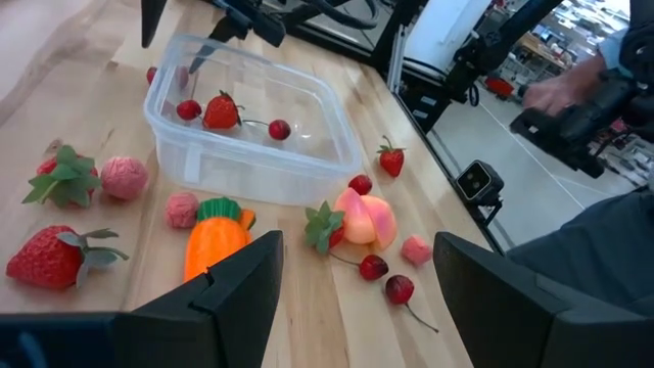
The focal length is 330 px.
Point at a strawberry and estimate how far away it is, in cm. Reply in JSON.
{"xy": [391, 154], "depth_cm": 42.4}
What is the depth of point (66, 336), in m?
0.035
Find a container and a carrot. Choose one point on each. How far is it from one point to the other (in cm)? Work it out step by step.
Container: at (232, 163), depth ≈ 24.0 cm
Carrot: at (219, 238), depth ≈ 20.4 cm
Difference across the image ≈ 4.9 cm
Depth difference = 24.0 - 20.4 = 3.6 cm
Total distance = sqrt(difference across the image^2 + depth difference^2) = sqrt(4.9^2 + 3.6^2) = 6.1 cm
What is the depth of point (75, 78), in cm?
30.6
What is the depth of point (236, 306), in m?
0.067
